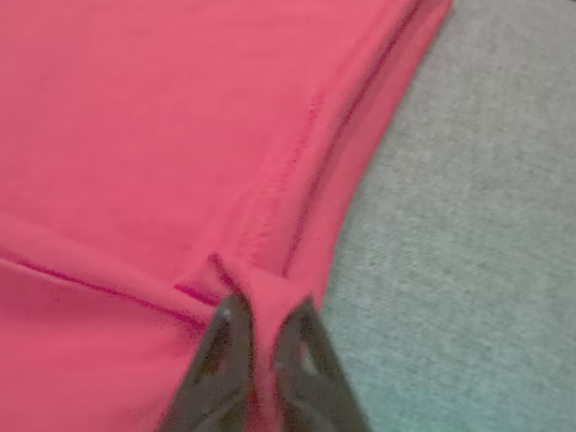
Can you tell how far point [367, 169] is from the camera in cm? Number only.
14.4
What distance separates point [67, 41] from the camera in cm? Number only.
15.3
Point [399, 227] is how far from the camera in cm? Number only.
13.6
How far away from the viewer does point [551, 416] sit in cm? Number only.
11.7
Where along the depth axis is point [438, 244], counting from the camera in cm? Number only.
13.5
From the camera's point of view, is point [146, 122] more than 6 centimeters away? (yes/no)
yes
